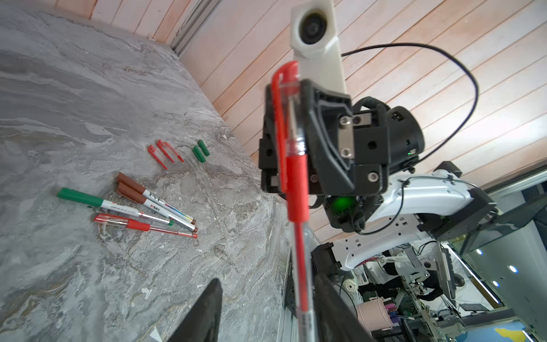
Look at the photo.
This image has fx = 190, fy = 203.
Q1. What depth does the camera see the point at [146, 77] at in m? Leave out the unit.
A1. 0.463

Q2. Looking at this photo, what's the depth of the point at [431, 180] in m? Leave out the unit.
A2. 0.317

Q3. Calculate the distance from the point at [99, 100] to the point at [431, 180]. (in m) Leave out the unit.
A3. 0.577

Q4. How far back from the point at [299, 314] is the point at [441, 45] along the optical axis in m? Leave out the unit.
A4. 0.473

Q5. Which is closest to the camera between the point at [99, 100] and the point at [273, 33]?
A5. point at [99, 100]

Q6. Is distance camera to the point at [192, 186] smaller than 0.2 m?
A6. No

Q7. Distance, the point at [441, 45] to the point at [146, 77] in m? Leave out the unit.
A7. 0.824

